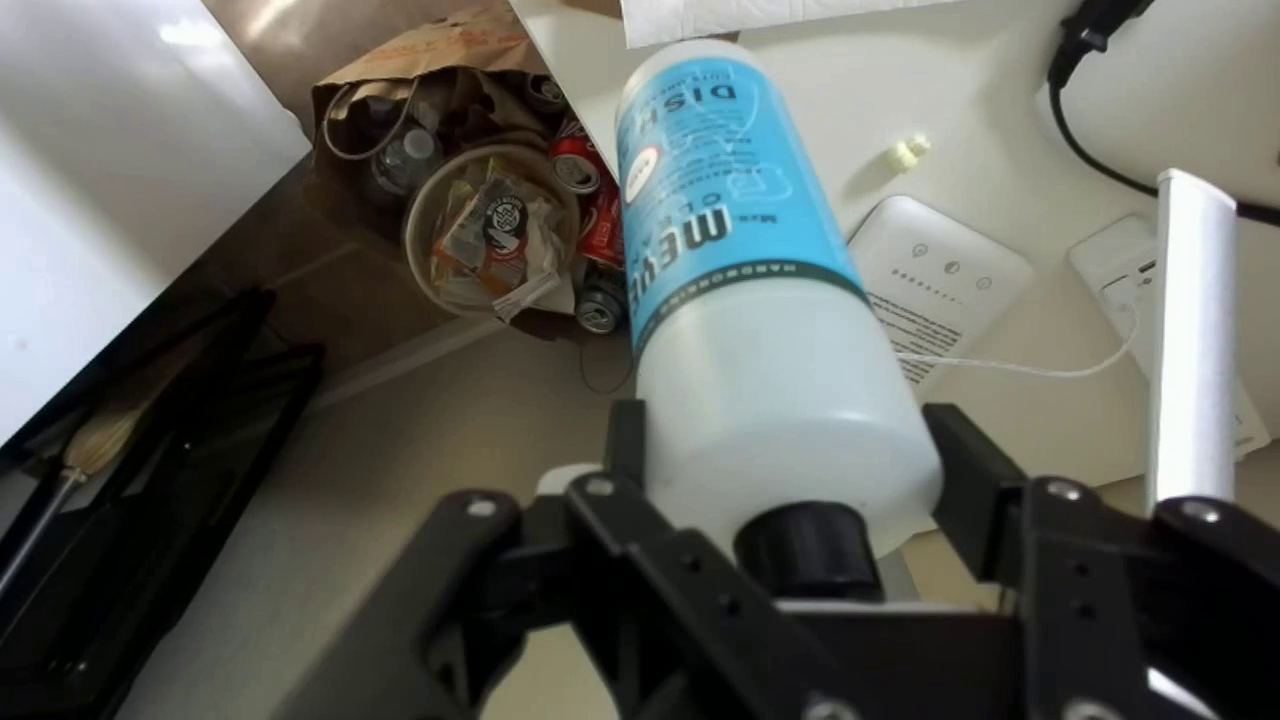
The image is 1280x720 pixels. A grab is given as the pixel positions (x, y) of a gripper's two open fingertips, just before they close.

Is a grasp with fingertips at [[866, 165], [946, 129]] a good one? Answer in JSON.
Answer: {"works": true}

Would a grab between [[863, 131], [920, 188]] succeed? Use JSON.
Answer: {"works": true}

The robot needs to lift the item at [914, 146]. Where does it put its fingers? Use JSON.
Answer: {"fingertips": [[880, 131], [927, 166]]}

